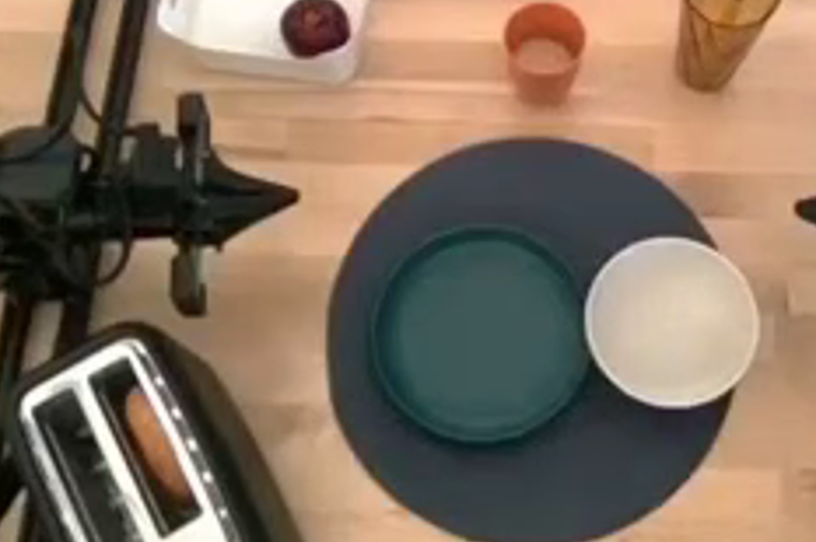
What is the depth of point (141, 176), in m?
0.824
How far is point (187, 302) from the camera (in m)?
0.844
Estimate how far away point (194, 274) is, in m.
0.848
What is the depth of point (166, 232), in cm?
88.6
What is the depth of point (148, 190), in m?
0.827
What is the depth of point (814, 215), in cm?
90.5
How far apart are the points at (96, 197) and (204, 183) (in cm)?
8.3
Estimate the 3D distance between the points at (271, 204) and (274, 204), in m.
0.003
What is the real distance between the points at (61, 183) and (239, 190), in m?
0.147
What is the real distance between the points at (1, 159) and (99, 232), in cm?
10.4
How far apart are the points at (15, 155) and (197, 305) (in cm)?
17.2
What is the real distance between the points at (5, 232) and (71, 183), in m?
0.077
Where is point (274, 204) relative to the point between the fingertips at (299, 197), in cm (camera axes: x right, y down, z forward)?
-1.7, 0.5, -1.4
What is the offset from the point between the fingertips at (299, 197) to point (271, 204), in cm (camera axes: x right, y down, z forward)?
-2.0, 0.5, -1.5
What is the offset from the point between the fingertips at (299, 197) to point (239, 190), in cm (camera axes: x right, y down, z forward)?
-4.6, -0.6, -1.2
